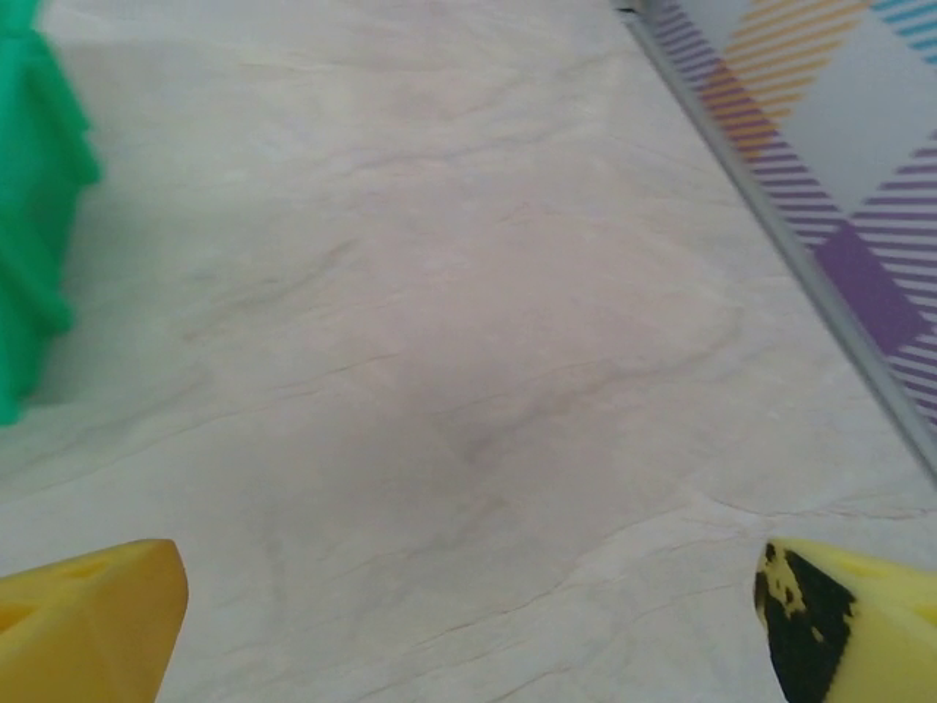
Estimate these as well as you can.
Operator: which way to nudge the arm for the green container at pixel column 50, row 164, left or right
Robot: left
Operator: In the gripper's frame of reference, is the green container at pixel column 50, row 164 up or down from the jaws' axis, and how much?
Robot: 36 millimetres up
